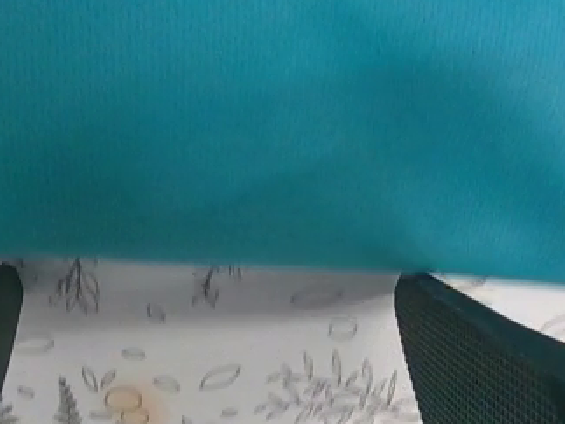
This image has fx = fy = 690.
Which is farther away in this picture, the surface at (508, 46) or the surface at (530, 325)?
the surface at (530, 325)

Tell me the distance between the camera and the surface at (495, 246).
roughly 147mm

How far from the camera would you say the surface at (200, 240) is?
roughly 140mm

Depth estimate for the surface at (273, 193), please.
roughly 135mm

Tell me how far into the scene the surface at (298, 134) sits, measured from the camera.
roughly 129mm

